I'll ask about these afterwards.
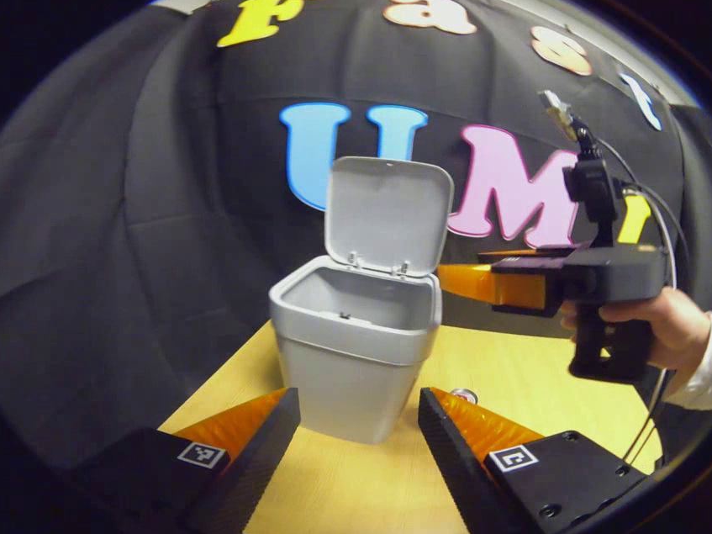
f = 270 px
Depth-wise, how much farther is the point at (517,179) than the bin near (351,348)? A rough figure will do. Looks like 9 inches.
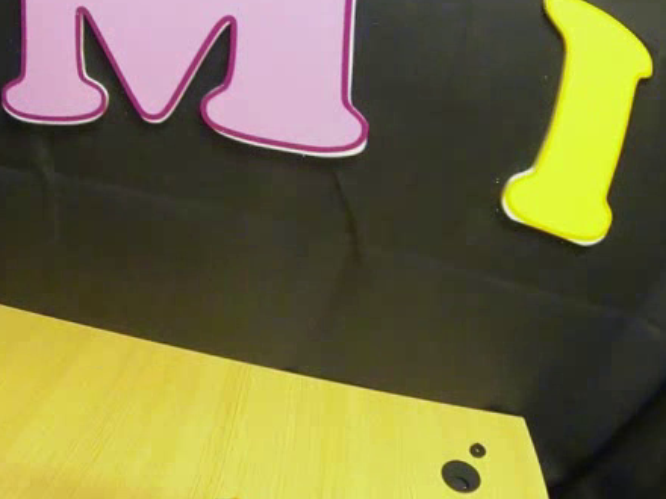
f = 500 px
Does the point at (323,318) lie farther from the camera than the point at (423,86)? yes
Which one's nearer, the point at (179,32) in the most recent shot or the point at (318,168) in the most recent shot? The point at (179,32) in the most recent shot is nearer.
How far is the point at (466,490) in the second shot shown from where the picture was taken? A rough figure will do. It's about 21 inches away.
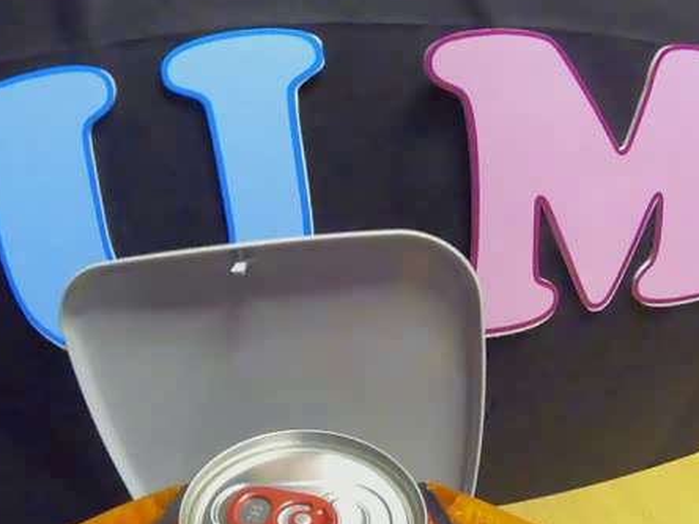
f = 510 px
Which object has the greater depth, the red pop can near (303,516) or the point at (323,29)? The point at (323,29), it's more distant.
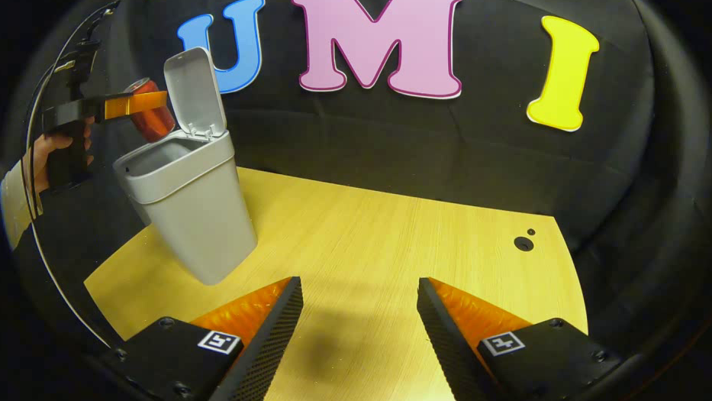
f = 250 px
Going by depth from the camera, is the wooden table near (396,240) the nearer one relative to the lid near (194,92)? no
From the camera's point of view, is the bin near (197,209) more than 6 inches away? yes
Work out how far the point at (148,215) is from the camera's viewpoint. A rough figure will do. It's about 12 inches away.
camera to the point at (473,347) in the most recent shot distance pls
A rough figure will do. That's 3 inches.
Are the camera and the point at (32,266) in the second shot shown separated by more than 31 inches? no
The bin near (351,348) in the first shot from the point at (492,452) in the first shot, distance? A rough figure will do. About 9 inches apart.
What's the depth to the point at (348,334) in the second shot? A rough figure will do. 24 inches from the camera.
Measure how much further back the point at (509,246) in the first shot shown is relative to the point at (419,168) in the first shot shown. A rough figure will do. The point at (509,246) in the first shot shown is 9 inches farther back.
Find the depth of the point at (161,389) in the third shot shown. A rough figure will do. 8 inches, roughly.
